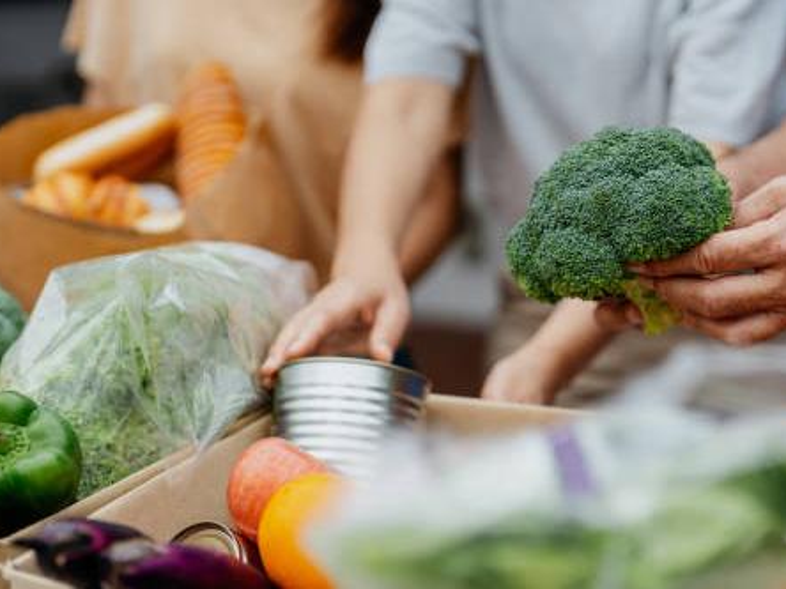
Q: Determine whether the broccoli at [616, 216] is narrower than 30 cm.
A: yes
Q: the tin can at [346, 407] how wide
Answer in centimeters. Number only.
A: 10.1
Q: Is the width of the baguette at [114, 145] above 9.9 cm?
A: no
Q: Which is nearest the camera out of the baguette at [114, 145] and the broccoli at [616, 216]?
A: broccoli
